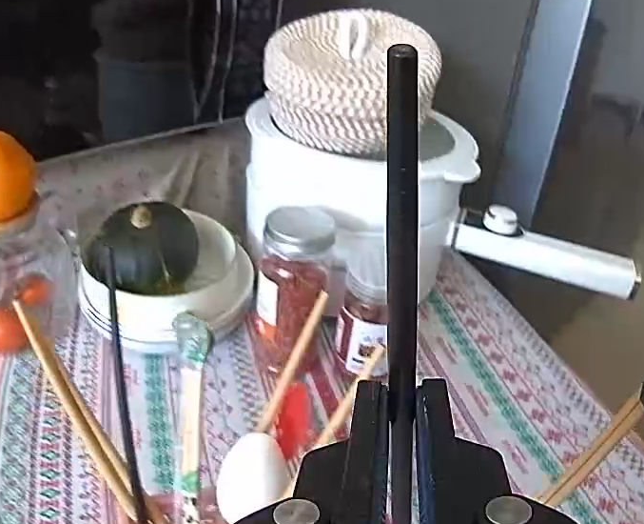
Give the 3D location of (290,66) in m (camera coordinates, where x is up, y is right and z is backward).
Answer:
(0.163, -0.029, -0.473)

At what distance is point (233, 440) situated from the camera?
0.455 metres

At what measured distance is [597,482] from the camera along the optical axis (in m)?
0.437

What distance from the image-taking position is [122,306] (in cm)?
48.0

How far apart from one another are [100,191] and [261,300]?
296 millimetres

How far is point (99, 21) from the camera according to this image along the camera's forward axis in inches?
20.90

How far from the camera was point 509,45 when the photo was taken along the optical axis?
26.01 inches

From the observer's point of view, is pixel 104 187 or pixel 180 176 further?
pixel 180 176

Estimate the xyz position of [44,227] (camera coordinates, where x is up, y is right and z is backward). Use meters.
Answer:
(0.031, -0.265, -0.511)

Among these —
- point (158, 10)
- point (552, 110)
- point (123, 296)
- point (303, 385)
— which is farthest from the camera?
point (552, 110)

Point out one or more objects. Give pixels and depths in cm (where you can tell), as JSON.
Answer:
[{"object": "microwave", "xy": [79, 45], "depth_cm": 52.9}, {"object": "white spoon", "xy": [252, 469], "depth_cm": 27.3}, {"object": "black chopstick", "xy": [400, 216]}]

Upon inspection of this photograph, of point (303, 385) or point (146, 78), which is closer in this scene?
point (303, 385)

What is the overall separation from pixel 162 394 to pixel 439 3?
1.919 feet

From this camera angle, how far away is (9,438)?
413 mm

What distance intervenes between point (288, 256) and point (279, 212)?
4.0 centimetres

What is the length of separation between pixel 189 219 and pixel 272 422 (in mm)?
299

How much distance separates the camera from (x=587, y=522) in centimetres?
40.2

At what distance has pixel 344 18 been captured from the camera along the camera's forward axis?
51.9 centimetres
